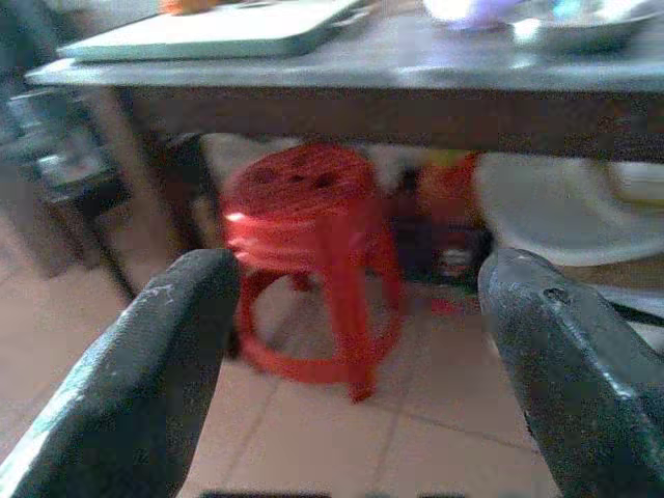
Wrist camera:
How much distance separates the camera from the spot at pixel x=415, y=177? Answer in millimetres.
1020 millimetres

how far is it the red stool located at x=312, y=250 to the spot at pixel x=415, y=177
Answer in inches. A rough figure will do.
17 inches

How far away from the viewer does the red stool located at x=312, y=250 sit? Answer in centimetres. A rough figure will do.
69 centimetres

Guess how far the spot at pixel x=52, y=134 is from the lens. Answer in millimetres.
922 millimetres

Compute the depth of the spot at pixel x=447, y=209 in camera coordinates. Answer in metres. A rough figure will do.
1.00 metres

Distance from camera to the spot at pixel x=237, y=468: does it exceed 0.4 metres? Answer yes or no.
Yes

